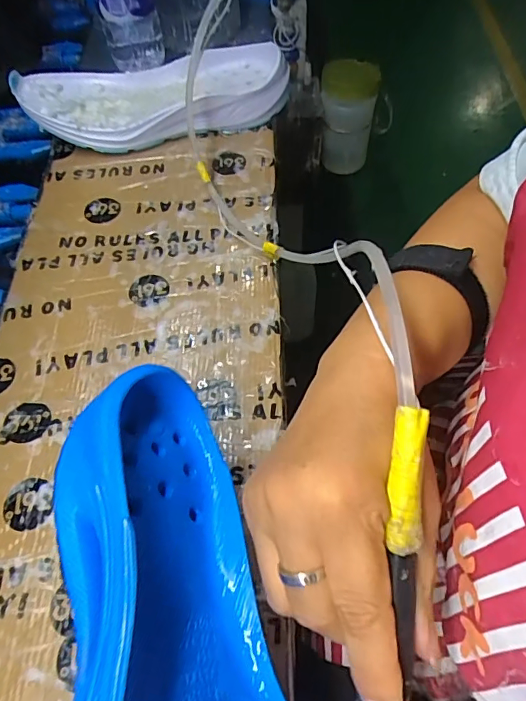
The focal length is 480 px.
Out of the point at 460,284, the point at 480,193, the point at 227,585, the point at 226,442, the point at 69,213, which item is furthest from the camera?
the point at 69,213

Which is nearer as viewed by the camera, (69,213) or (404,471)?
(404,471)

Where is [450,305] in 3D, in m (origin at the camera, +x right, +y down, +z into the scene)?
(0.096, -0.023, 0.244)

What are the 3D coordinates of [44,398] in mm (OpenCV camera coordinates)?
(-166, 36, 374)

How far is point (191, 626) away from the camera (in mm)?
212

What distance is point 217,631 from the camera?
22.0cm

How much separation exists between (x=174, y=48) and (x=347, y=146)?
265 millimetres

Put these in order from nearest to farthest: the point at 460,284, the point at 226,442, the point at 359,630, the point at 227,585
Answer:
the point at 359,630, the point at 227,585, the point at 460,284, the point at 226,442

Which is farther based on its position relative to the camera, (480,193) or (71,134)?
(71,134)

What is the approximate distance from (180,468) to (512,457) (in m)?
0.162

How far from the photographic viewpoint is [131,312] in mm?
406

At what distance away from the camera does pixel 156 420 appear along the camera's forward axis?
26.9 cm

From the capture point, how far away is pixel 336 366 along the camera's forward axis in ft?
0.731

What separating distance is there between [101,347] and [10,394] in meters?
0.074

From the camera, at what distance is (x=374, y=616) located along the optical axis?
0.161 meters

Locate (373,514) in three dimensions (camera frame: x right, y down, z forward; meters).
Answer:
(0.037, 0.055, 0.163)

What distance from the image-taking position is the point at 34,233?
1.491 feet

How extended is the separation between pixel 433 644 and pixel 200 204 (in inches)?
15.58

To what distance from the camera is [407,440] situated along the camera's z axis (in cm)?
16.7

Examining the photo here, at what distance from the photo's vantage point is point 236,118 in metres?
0.501

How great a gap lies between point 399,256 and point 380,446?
0.435ft

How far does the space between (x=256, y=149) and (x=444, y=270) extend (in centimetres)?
30.8

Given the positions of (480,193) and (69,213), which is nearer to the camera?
(480,193)
